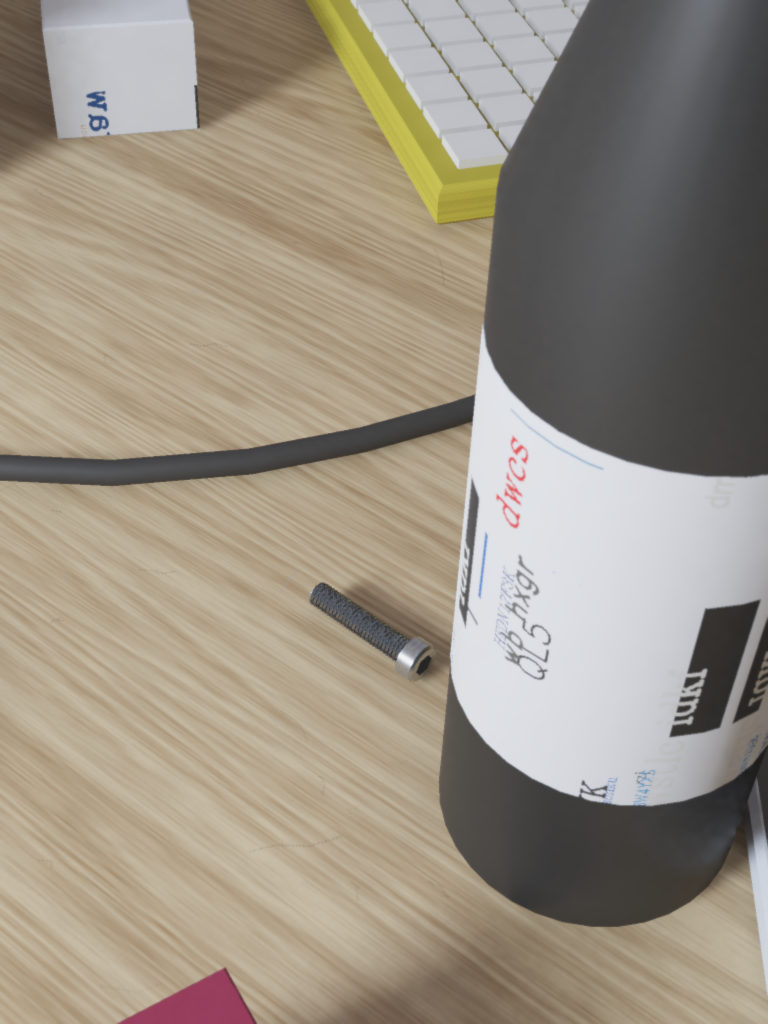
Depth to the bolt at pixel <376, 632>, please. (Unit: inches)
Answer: 12.1 in
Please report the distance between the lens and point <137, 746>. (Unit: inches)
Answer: 11.5 in
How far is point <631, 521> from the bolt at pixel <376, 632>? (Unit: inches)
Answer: 4.8 in
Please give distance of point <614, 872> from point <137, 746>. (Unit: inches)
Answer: 4.0 in
